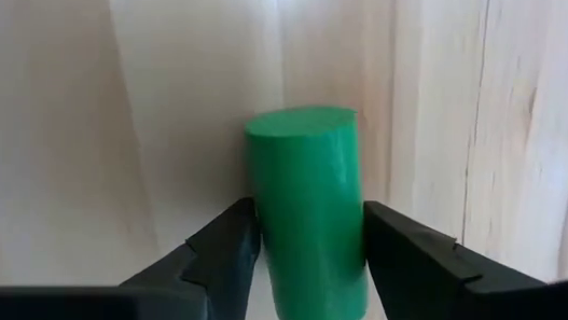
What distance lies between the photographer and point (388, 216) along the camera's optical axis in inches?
3.55

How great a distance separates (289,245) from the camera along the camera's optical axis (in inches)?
3.65

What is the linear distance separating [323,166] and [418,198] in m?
0.055

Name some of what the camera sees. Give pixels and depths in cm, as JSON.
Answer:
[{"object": "green cylinder block", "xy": [306, 217], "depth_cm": 8.9}]

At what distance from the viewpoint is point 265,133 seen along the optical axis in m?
0.088

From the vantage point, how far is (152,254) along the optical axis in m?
0.112

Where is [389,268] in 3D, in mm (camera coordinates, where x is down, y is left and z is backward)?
(26, -25, -85)

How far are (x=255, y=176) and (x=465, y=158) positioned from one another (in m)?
0.076

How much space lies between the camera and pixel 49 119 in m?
0.093

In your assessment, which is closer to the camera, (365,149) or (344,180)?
(344,180)

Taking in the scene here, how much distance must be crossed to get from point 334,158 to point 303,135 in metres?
0.010

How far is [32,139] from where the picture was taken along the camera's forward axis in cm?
9.4

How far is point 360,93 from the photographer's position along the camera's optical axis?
0.352 ft

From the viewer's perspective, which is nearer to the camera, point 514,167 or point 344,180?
point 344,180

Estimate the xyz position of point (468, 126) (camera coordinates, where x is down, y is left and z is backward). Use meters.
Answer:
(-0.011, -0.062, -0.118)

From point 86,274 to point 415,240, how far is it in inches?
3.89

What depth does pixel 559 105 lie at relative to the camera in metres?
0.122
